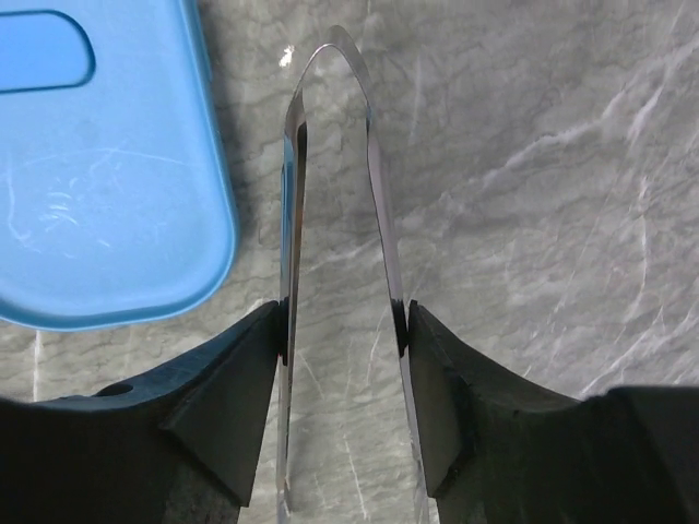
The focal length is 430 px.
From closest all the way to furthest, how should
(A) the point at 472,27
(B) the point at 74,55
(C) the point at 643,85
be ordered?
1. (B) the point at 74,55
2. (A) the point at 472,27
3. (C) the point at 643,85

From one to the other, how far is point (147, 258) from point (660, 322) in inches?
10.22

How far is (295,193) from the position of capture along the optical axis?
16.1 cm

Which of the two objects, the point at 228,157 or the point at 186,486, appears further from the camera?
the point at 228,157

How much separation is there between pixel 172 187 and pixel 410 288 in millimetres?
106

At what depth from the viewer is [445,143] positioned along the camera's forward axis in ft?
0.535

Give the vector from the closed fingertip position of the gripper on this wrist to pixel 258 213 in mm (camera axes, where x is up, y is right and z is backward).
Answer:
(36, -32, -15)

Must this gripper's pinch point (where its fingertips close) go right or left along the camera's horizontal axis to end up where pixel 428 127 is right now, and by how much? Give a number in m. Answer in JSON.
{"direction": "right", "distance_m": 0.032}

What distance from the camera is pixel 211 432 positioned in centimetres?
8.3

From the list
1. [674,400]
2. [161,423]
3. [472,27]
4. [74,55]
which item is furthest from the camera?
[472,27]

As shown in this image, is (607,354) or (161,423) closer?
(161,423)

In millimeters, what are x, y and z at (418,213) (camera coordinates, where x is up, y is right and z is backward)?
(19, 25, -176)

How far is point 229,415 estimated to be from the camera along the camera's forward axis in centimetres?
9.5

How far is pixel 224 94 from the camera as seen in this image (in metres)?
0.141

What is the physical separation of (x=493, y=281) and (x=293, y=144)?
0.111m

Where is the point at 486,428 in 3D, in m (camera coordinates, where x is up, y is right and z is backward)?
(-0.023, 0.017, -0.057)

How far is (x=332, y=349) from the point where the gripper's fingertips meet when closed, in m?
0.061

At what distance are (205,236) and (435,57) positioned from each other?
0.103 meters

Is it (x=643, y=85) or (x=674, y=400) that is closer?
(x=674, y=400)

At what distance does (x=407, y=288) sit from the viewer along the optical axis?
0.194m

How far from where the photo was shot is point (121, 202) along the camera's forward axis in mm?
148

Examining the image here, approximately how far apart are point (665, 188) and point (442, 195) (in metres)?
0.105

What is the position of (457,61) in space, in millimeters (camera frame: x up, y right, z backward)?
(69, 35, -149)

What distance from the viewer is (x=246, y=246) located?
170 mm

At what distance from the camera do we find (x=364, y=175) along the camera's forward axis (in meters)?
0.164

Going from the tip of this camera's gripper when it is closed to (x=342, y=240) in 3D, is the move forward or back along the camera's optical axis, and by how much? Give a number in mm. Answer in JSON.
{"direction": "forward", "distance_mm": 27}

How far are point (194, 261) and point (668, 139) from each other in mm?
200
